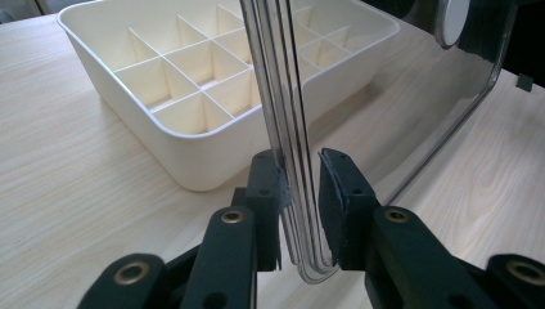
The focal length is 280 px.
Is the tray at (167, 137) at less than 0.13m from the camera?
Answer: no
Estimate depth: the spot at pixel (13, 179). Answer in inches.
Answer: 9in
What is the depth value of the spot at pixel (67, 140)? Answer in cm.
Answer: 25cm
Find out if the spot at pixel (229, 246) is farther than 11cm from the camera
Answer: no
